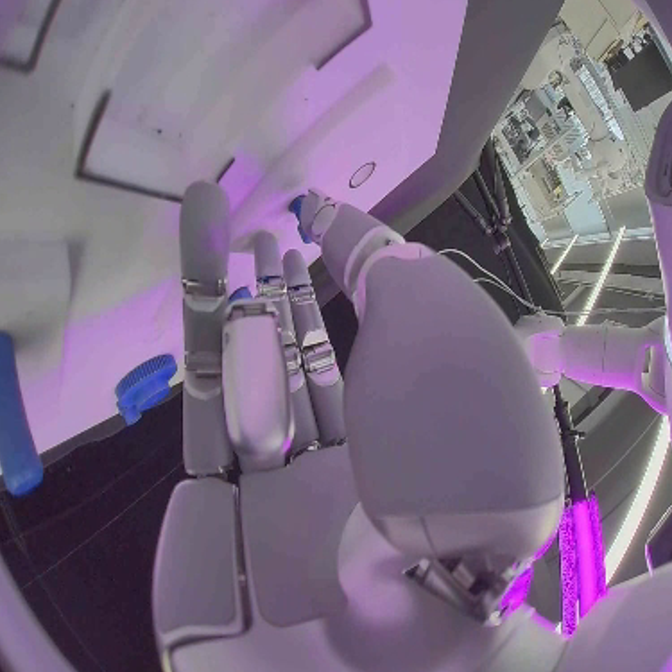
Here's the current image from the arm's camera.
The camera sees pixel [400, 97] at a depth of 10.2 cm.
The camera sees pixel [465, 230] at a depth of 61.8 cm.
The camera sees pixel [486, 162] at a depth of 51.4 cm.
The camera sees pixel [162, 260] at a depth of 10.0 cm.
The camera sees pixel [151, 361] at a depth of 17.7 cm.
